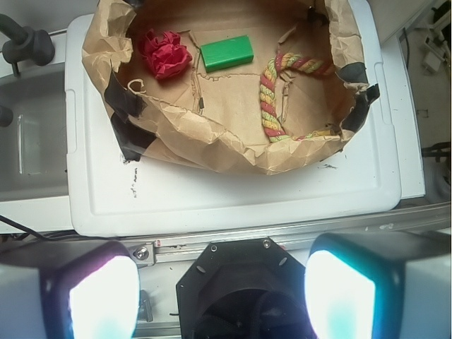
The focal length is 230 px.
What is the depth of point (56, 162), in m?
0.292
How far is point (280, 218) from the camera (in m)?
0.282
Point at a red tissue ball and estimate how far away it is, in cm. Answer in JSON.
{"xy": [164, 52], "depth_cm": 25.6}
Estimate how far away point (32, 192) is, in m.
0.291
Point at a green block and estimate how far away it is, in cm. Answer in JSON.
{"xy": [226, 52], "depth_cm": 28.3}
